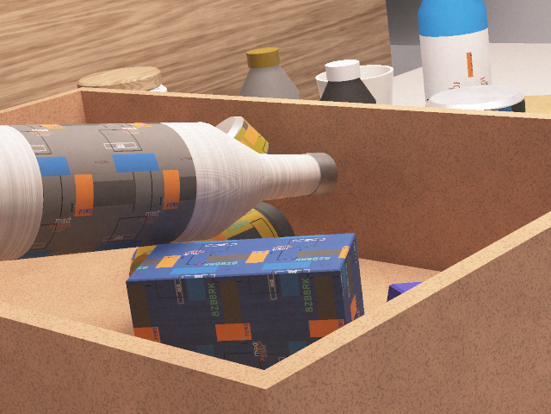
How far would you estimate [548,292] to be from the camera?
59.2cm

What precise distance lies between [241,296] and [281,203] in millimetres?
288

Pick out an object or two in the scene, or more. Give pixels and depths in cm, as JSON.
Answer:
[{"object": "bottle", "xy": [136, 185], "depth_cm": 71.9}]

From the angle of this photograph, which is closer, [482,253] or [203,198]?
[482,253]

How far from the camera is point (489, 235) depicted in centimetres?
85.1

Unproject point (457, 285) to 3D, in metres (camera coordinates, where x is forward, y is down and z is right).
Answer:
(0.535, 0.034, 0.078)

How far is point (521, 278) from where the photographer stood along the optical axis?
572 mm

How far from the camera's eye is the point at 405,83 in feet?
5.182

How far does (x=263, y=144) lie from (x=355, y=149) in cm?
6.8

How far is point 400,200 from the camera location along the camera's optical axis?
895 mm

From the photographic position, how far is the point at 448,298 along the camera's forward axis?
531 mm

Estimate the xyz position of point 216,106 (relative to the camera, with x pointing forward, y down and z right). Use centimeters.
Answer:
(99.8, -8.0, -4.7)

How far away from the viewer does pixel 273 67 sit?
1.126 meters

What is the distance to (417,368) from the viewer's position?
519 millimetres

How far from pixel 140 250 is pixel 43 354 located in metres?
0.287

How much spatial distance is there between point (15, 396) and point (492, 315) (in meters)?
0.220

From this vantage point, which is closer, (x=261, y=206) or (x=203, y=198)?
(x=203, y=198)

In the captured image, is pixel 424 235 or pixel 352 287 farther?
pixel 424 235
